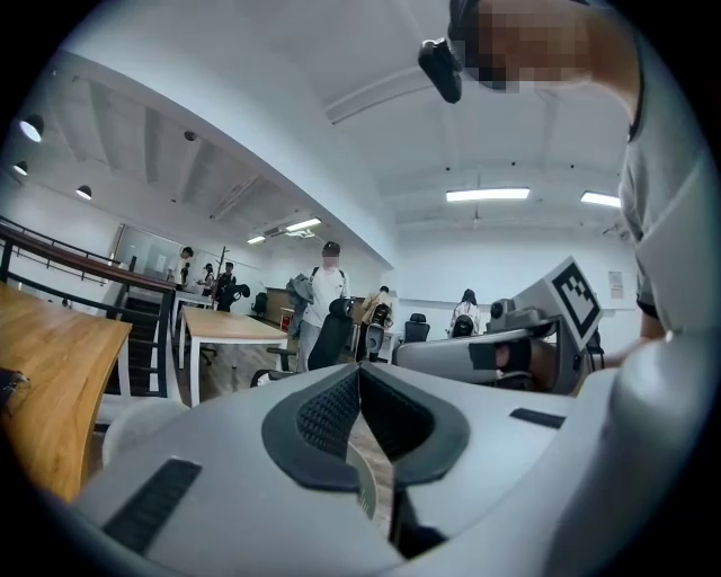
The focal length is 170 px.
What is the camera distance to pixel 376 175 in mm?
2593

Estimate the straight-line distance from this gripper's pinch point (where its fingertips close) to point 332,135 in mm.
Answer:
2493

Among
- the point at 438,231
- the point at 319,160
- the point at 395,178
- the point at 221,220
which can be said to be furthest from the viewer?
the point at 221,220

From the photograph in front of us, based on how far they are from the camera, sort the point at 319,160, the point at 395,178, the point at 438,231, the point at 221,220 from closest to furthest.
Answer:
the point at 319,160
the point at 395,178
the point at 438,231
the point at 221,220

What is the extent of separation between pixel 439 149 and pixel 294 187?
2.03 metres

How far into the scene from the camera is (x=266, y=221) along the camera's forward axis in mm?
4582

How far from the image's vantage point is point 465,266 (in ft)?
10.16

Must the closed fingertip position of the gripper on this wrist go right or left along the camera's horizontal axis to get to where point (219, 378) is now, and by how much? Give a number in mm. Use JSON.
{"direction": "left", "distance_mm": 1544}

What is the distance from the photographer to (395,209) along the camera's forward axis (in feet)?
11.01

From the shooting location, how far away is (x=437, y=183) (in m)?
2.49

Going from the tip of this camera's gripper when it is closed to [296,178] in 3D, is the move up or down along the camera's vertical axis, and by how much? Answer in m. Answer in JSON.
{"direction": "up", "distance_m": 1.035}

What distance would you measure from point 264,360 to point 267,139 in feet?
8.93

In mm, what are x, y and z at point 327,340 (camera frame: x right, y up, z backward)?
(-221, -389, -1133)

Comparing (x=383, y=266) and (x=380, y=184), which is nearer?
(x=380, y=184)

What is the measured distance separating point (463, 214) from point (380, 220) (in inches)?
69.97

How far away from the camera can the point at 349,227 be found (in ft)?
6.91

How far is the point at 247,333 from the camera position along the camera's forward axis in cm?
112.0

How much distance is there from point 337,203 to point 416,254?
226.2 centimetres

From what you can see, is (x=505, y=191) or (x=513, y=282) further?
(x=513, y=282)

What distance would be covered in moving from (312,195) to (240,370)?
221.5 centimetres

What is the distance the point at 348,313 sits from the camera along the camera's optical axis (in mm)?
1106

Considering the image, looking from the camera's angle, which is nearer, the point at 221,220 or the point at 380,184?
the point at 380,184

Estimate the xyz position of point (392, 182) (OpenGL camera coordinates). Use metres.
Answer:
(0.589, 1.813, -2.697)

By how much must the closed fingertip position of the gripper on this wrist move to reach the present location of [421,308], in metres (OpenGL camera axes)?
(1.300, -0.434, -3.291)

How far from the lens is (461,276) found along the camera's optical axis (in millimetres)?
3114

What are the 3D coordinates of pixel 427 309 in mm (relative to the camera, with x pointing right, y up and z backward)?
(1412, -507, -3348)

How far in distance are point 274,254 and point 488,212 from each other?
19.847ft
